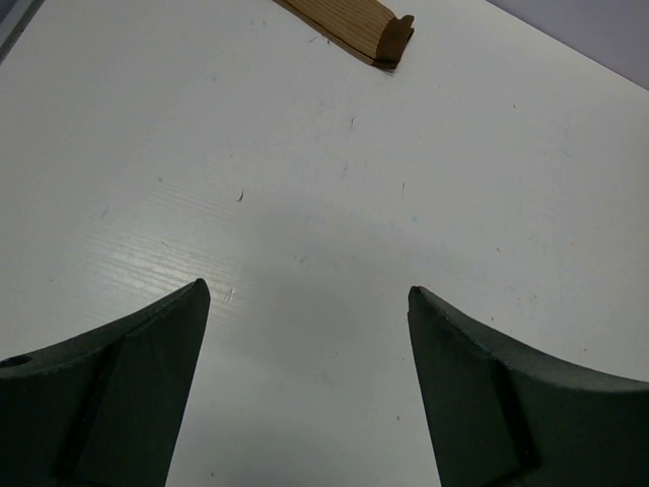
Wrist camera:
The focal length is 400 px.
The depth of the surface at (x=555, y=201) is 18.5 in.
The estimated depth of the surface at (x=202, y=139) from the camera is 14.2 in.
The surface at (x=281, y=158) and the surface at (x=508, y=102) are 12.0 in apart.
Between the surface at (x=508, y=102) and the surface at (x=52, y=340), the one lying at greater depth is the surface at (x=508, y=102).
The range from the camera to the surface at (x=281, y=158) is 14.9 in.
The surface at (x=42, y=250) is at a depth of 11.9 in.
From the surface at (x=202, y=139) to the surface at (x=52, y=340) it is 8.0 in.
